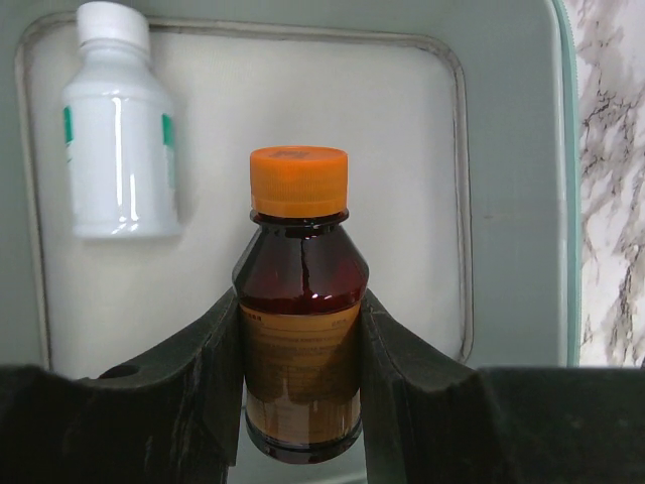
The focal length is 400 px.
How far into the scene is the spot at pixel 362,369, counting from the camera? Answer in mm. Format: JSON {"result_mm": 102}
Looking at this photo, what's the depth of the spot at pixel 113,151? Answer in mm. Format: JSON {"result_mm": 160}
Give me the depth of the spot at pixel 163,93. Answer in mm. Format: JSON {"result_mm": 176}
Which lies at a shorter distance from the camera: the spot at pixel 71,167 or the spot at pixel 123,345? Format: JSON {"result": "spot at pixel 71,167"}
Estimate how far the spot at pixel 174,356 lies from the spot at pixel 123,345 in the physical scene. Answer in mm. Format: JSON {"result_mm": 149}
